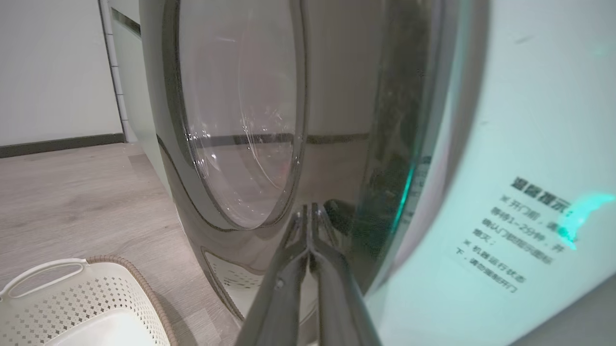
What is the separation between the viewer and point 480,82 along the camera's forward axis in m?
0.10

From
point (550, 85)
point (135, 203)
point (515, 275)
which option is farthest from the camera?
point (135, 203)

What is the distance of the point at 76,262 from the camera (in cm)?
38.9

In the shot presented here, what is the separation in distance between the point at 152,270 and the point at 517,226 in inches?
28.40

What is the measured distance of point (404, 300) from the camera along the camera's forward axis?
0.479 ft

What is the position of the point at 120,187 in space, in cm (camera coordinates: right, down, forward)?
(-65.4, 4.7, 79.4)

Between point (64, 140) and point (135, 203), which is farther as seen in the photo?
point (64, 140)

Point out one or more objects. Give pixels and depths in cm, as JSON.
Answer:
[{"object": "basket", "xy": [96, 298], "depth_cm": 43.3}]

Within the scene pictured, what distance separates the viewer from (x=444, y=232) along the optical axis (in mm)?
119

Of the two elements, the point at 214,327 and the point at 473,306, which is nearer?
the point at 473,306

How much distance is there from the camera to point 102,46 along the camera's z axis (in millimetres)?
815

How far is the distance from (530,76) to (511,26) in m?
0.02

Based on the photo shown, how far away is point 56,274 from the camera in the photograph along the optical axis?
0.37 m

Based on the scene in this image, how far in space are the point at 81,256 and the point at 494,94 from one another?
0.83 meters

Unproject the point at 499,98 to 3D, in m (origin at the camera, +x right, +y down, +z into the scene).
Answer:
(0.077, -0.030, 0.092)

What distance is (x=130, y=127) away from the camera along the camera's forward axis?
1017 mm

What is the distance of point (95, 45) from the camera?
2.622 ft

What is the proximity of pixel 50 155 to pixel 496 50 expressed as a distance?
4.265ft
